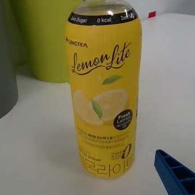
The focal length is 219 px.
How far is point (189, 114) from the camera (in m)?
0.306
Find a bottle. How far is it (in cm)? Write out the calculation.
Location: (104, 78)
Opposite edges: (67, 63), (140, 63)
Size in pixels = 140 − 67 = 73 px
Actual size ≈ 6.0 cm
Depth = focal length × actual size / size in pixels = 219 × 6.0 / 73 = 18.0 cm
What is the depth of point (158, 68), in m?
0.445
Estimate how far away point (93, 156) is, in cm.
21.8
